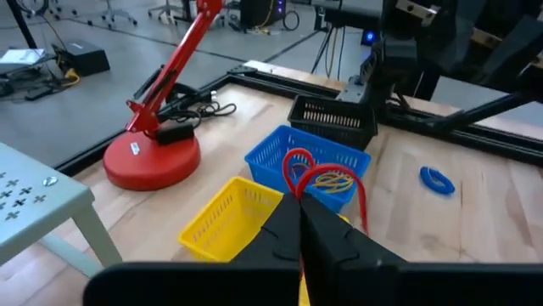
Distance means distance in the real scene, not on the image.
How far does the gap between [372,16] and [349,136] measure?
627 millimetres

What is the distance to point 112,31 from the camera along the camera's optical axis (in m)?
4.024

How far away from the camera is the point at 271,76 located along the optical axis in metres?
0.727

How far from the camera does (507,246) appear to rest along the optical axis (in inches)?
13.96

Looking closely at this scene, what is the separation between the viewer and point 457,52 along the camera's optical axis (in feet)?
0.750

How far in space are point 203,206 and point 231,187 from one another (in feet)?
0.237

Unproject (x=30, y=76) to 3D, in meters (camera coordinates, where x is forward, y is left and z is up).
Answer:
(2.615, 2.336, 0.766)

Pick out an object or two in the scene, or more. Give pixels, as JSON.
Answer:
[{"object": "red rubber band", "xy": [299, 168]}, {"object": "blue ring", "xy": [437, 180]}]

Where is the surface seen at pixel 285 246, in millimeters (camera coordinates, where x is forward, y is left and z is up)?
(64, -3, -21)

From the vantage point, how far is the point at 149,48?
11.509 feet

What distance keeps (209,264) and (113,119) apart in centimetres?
248.4

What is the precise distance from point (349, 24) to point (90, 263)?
0.993 meters

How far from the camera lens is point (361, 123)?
0.558 meters

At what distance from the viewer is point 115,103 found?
2355 millimetres

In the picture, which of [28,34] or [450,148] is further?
[28,34]

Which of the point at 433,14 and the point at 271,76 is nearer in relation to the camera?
the point at 433,14

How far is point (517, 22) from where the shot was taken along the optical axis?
0.247m

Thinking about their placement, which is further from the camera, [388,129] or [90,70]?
[90,70]
